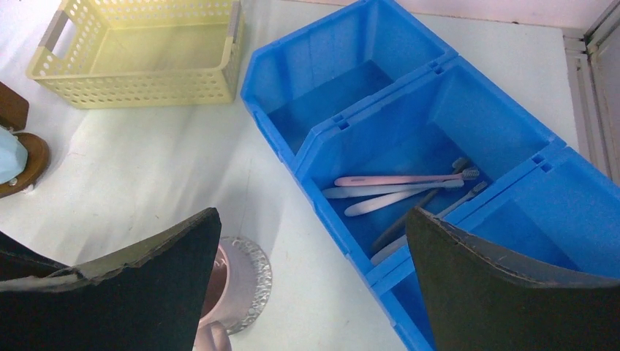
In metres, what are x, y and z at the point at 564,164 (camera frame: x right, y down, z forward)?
(0.245, -0.012, 0.303)

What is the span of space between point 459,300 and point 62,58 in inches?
27.18

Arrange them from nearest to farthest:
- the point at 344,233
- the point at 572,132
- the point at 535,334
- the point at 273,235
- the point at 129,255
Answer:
1. the point at 535,334
2. the point at 129,255
3. the point at 344,233
4. the point at 273,235
5. the point at 572,132

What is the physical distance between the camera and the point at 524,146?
0.335 m

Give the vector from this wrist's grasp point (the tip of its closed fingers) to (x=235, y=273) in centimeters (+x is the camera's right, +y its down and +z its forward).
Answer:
(-7.7, 8.0, 16.4)

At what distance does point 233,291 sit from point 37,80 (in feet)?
1.388

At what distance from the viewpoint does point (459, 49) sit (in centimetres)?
52.8

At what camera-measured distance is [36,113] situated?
519mm

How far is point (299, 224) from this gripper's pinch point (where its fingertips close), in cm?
26.1

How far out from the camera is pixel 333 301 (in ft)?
1.192

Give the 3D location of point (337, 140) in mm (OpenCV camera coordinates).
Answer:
(27, -40, 342)

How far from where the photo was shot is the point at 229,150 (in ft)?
1.516

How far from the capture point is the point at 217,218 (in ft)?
0.482

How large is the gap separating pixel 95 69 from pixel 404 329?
24.84 inches

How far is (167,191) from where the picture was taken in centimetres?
44.0

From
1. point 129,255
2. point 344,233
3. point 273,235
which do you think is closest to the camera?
point 129,255

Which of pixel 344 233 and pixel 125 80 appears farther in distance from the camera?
pixel 125 80

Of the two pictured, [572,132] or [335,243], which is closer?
[335,243]

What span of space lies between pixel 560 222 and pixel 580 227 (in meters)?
0.021

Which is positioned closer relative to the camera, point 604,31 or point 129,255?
point 129,255

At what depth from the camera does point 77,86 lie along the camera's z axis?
1.501 ft

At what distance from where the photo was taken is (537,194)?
1.159 ft

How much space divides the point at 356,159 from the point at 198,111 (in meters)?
0.267

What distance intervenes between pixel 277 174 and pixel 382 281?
0.207 metres

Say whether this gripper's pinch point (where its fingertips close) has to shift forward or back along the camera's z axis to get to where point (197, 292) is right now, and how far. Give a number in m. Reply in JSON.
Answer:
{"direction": "back", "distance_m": 0.029}

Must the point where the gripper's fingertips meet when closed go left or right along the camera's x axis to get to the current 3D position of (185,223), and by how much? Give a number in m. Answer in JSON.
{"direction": "left", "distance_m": 0.048}

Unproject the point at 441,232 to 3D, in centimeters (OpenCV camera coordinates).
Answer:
(4.5, 1.9, 10.9)
